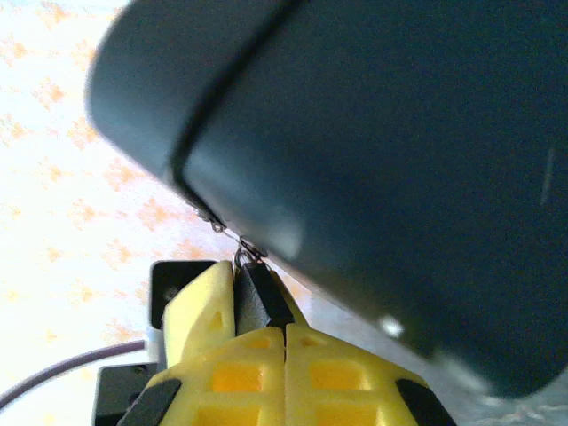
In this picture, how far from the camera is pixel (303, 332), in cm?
8.4 cm
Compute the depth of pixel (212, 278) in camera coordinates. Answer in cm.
11.3 cm
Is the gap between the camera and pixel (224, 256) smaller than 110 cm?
yes
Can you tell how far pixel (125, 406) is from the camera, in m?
0.141 m
